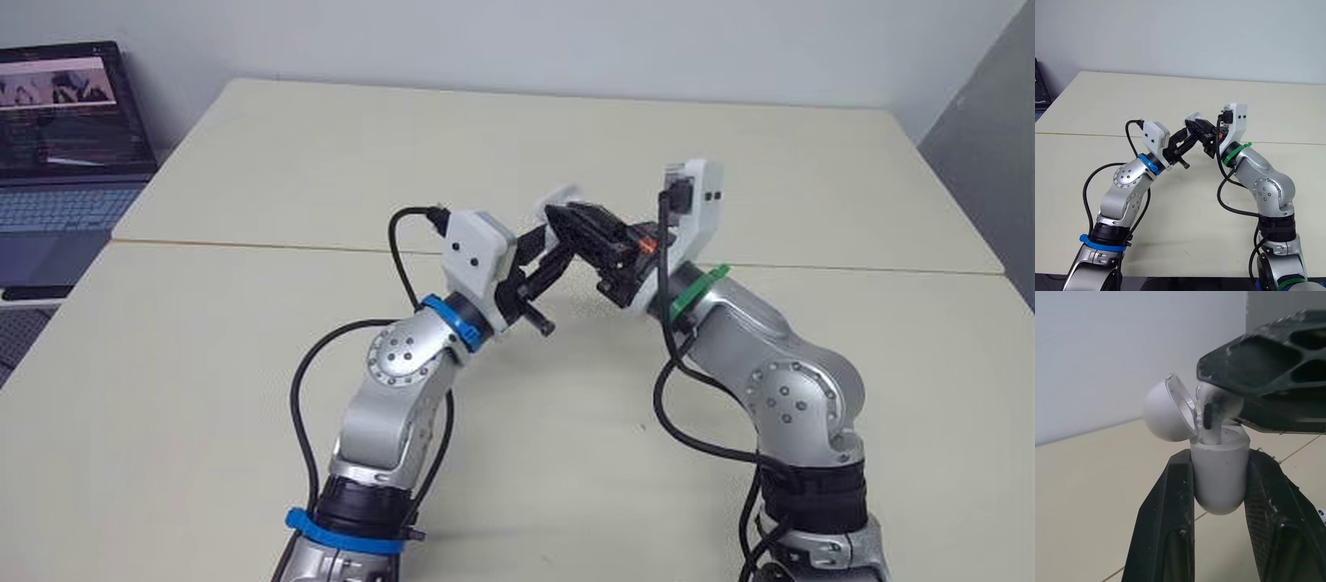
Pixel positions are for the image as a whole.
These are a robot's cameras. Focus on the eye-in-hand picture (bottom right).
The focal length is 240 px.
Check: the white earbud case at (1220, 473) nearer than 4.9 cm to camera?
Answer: no
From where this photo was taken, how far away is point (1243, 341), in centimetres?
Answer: 6.3 cm, roughly.
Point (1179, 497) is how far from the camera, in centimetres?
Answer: Roughly 6.5 cm.
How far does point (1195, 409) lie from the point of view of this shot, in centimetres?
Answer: 7.6 cm.
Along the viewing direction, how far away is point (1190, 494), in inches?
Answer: It's roughly 2.6 in from the lens.
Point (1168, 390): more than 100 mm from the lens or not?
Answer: no
